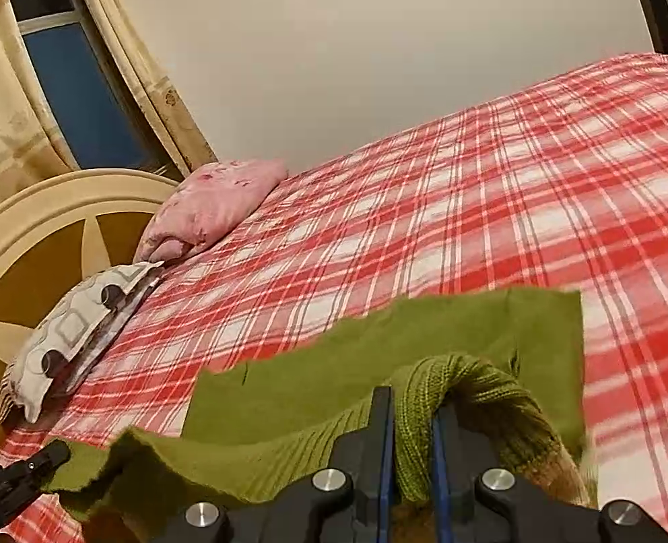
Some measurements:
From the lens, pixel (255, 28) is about 181.3 cm away.
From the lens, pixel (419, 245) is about 56.1 cm away.
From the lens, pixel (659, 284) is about 27.9 cm away.
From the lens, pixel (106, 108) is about 160.2 cm away.
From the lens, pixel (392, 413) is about 10.0 cm away.
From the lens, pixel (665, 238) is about 31.6 cm away.
